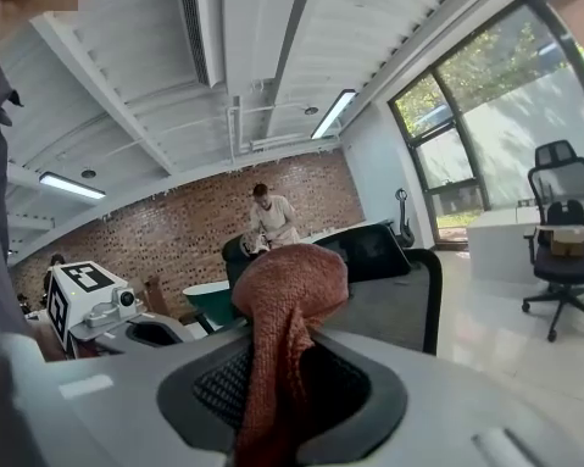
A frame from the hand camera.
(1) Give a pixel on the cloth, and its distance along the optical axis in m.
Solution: (283,337), 0.07 metres
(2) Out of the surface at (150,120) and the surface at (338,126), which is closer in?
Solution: the surface at (150,120)
